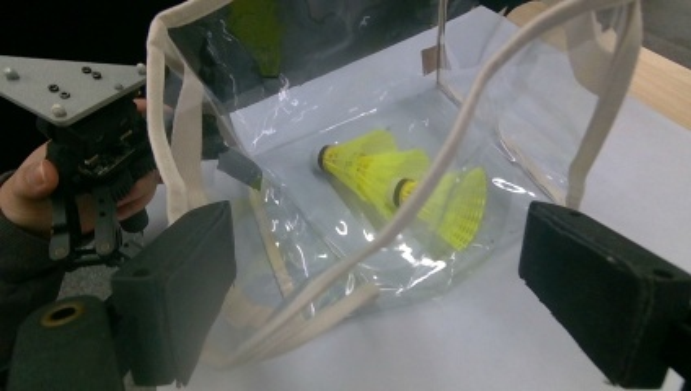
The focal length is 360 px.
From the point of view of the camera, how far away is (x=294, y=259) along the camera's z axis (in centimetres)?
30.6

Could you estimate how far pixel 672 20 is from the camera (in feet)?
4.63

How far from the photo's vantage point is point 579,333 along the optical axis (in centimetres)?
7.9

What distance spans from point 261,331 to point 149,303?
22.8cm

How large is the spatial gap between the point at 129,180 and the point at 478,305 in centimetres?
26.4

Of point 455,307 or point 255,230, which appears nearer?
point 455,307

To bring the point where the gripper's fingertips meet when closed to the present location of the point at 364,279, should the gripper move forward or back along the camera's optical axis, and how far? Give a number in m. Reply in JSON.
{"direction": "forward", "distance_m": 0.170}

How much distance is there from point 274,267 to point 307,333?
0.06m

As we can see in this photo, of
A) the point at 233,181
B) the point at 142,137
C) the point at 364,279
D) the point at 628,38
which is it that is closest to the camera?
the point at 628,38

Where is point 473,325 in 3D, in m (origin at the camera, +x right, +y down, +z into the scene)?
(0.092, 0.093, 0.254)

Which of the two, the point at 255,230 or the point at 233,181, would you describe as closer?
the point at 255,230

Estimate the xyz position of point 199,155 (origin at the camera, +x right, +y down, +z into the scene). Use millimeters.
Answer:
(-96, -26, 233)

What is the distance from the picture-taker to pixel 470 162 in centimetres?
33.6

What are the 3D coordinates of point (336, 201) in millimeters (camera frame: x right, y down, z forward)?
(-8, 6, 338)

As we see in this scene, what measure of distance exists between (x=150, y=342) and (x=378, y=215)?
26.7 cm

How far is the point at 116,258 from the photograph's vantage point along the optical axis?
21.0 centimetres

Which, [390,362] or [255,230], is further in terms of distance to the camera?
[255,230]

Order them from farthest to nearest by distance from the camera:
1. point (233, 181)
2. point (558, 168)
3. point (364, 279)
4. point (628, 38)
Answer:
point (233, 181) > point (558, 168) > point (364, 279) > point (628, 38)

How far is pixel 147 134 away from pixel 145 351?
0.22 metres

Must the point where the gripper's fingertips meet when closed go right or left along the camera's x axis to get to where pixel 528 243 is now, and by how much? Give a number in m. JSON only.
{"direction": "right", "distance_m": 0.040}

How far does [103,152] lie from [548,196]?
1.113 feet

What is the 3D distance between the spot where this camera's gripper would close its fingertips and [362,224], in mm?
207

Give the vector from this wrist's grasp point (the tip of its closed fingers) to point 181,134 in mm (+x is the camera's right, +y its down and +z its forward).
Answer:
(-108, -44, 103)

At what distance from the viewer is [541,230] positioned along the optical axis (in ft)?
0.29

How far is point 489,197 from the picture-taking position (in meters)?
0.31

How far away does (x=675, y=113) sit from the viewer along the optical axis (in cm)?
35.1

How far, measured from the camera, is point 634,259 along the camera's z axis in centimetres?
6.8
